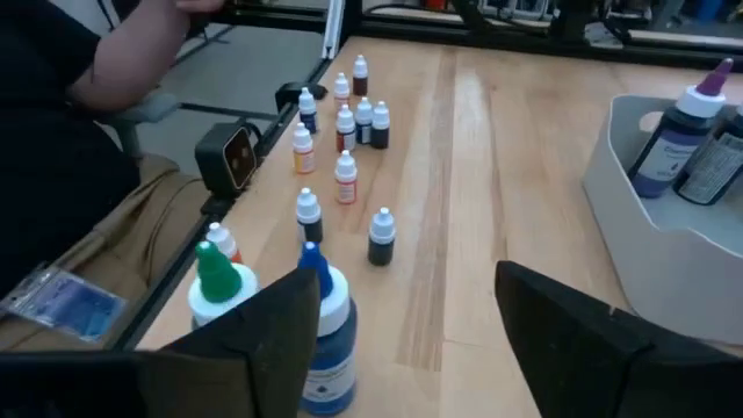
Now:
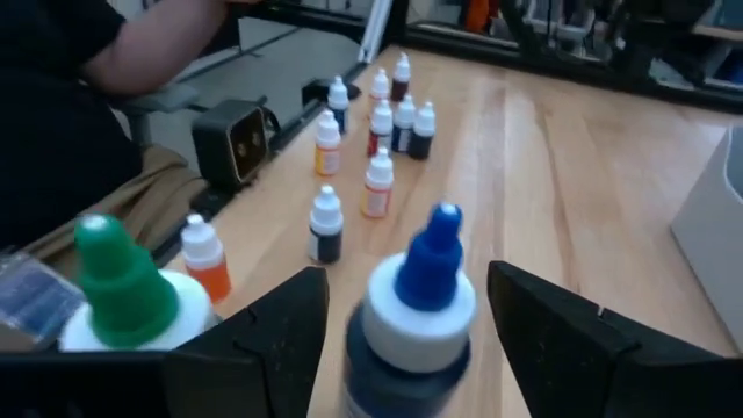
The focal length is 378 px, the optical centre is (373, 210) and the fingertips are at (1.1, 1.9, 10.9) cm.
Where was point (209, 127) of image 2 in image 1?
[207, 150]
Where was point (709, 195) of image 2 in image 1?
[602, 156]
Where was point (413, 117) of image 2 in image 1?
[371, 115]
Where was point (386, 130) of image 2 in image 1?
[349, 129]
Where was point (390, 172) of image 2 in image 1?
[354, 167]
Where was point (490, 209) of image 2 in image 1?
[439, 185]
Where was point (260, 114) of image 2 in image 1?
[245, 132]
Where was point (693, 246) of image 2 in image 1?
[594, 198]
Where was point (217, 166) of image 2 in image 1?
[218, 181]
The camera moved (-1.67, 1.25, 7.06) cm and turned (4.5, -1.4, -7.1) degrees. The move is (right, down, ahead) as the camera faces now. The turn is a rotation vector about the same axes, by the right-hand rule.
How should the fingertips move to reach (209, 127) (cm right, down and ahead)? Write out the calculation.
In image 1: (207, 150)
Lens distortion: small
Without the rotation = (207, 150) rotated by (-4.5, 1.4, 7.1) degrees = (226, 162)
Shift in y = 162 - 127 = 35 px
Pixels from centre = 162 - 210 = -48 px
Depth = (focal length * move down - pixels from centre * move ahead) / shift = (378 * 1.25 - (-48) * 7.06) / 35 = (472.5 - (-338.88)) / 35 = 811.38 / 35 = 23.2 cm
Right of the camera = (x - centre x) * depth / focal length = (209 - 373) * 23.2 / 378 = -10.1 cm
Down from the camera = (y - centre y) * depth / focal length = (127 - 210) * 23.2 / 378 = -5.1 cm
From the fingertips = (right, down, depth) - fingertips = (-10.1, -5.1, 23.2) - (1.1, 1.9, 10.9) = (-11.2, -7.0, 12.3) cm
Between the fingers? no
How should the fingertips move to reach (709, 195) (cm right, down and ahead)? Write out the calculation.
In image 1: (602, 156)
Lens distortion: small
Without the rotation = (602, 156) rotated by (-4.5, 1.4, 7.1) degrees = (617, 215)
Shift in x = 617 - 709 = -92 px
Pixels from centre = 617 - 373 = 244 px
Depth = (focal length * move right - pixels from centre * move ahead) / shift = (378 * (-1.67) - 244 * 7.06) / (-92) = (-631.26 - 1722.64) / (-92) = -2353.9 / (-92) = 25.6 cm
Right of the camera: about 23.1 cm
Down from the camera: about -1.0 cm
From the fingertips = (right, down, depth) - fingertips = (23.1, -1.0, 25.6) - (1.1, 1.9, 10.9) = (22.0, -2.9, 14.7) cm
Between the fingers? no
